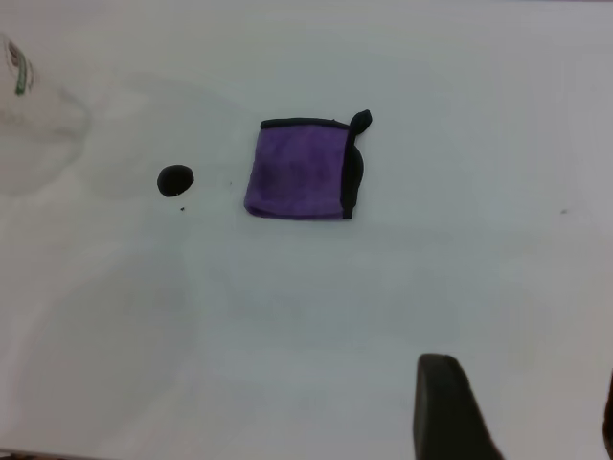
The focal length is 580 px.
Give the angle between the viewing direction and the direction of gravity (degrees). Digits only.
33

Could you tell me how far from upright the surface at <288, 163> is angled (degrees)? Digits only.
85

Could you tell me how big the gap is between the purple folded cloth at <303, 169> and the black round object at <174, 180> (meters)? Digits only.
0.061

